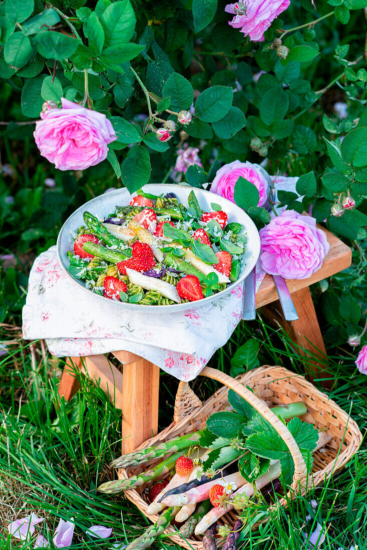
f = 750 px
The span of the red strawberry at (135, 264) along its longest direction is 0.047 metres.
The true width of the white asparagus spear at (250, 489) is 0.015 metres.
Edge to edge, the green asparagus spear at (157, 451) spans 0.015 metres.
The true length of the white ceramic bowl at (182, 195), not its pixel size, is 0.271 metres.
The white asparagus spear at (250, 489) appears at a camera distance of 0.989 metres.
